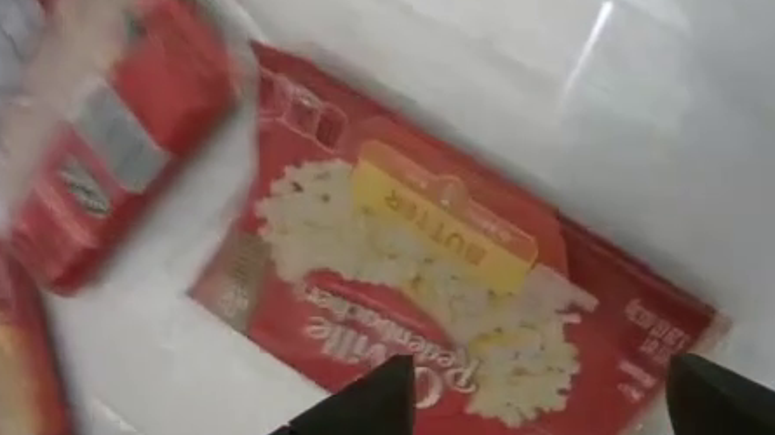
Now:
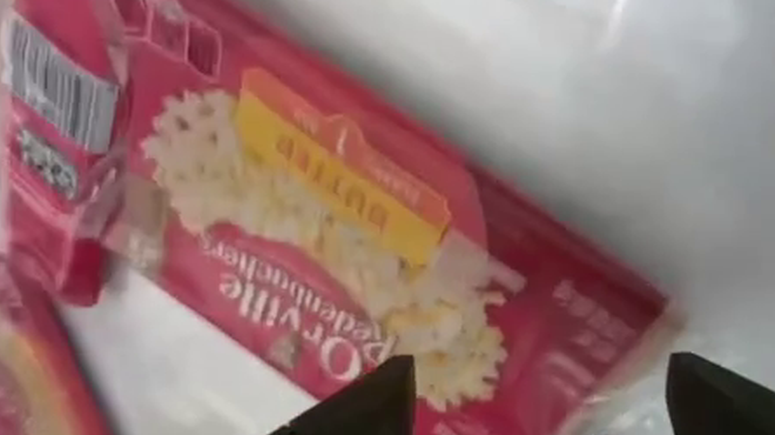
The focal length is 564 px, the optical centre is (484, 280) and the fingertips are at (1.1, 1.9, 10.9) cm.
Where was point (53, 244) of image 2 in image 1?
[56, 243]
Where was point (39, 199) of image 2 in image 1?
[60, 207]
